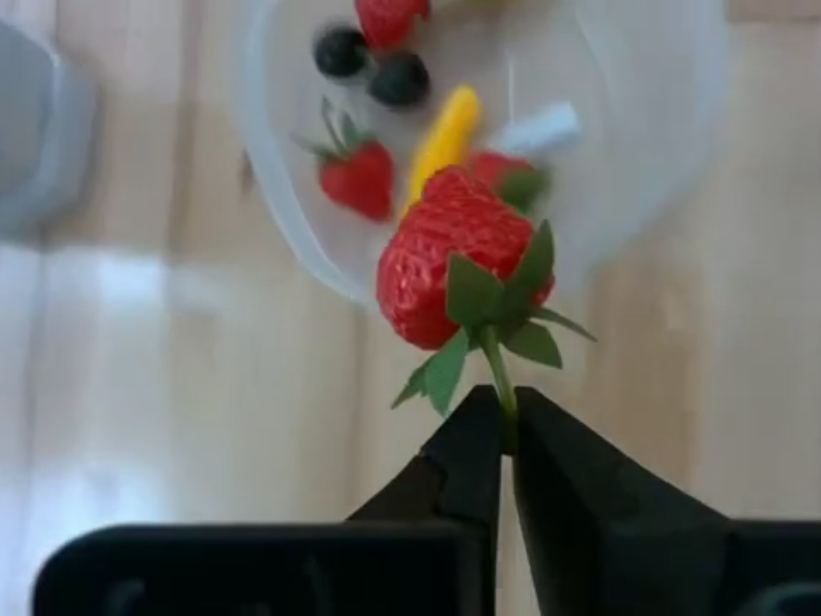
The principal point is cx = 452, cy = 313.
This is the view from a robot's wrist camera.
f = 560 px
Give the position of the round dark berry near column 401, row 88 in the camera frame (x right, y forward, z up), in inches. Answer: (-1.0, 10.1, 4.1)
